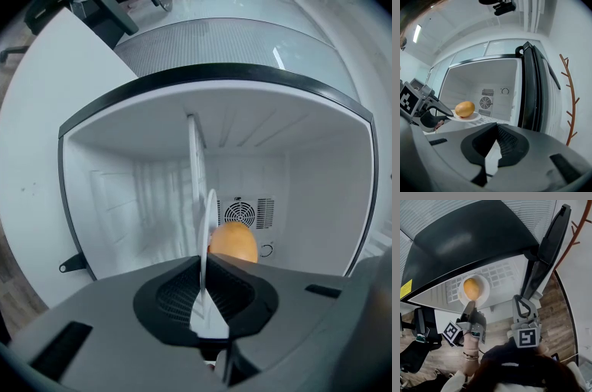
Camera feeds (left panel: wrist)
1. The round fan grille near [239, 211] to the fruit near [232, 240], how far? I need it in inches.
7.0 in
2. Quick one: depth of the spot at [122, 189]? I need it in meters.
0.211 m
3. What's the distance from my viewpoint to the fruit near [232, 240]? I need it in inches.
4.6 in
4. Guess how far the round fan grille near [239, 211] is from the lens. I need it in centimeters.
28.0 cm
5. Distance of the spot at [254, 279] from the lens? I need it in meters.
0.056 m
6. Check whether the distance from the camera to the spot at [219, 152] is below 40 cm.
yes
